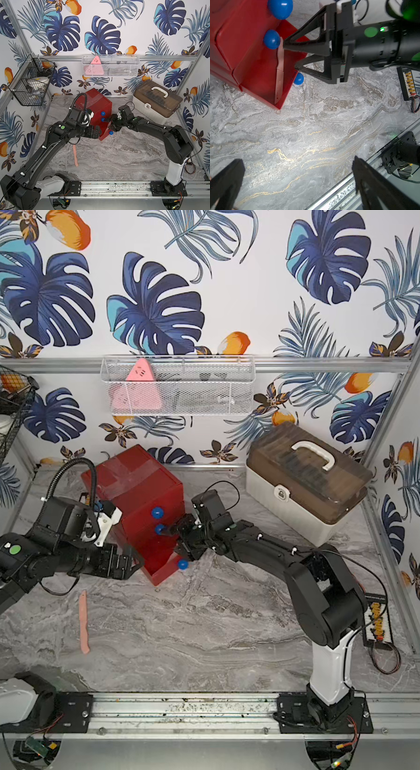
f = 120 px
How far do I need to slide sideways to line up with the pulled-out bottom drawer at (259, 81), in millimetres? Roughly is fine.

That's 102 millimetres to the left.

